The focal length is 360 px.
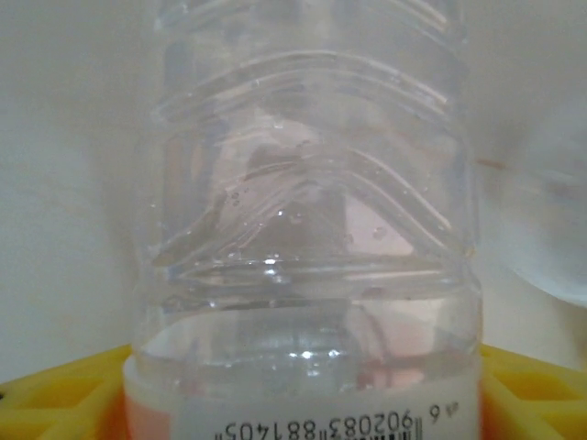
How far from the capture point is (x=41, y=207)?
0.105m

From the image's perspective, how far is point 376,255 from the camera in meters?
0.130

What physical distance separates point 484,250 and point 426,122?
2.15 inches

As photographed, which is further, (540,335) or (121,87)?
(540,335)

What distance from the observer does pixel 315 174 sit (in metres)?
0.126

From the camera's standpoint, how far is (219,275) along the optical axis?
114 millimetres

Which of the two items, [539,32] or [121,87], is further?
[539,32]

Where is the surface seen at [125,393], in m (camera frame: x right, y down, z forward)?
(-0.031, 0.032, 0.066)

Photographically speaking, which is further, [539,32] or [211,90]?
[539,32]

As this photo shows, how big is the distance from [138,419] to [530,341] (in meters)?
0.144

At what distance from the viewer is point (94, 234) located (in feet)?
0.354

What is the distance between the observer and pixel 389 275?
132mm

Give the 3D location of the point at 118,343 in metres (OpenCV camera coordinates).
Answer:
(-0.053, 0.037, 0.107)

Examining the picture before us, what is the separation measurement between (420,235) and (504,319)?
0.048m

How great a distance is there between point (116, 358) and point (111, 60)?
0.296ft

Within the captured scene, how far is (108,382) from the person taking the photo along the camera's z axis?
0.223 ft

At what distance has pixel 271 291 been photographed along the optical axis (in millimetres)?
116

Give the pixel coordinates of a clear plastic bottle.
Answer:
(303, 183)
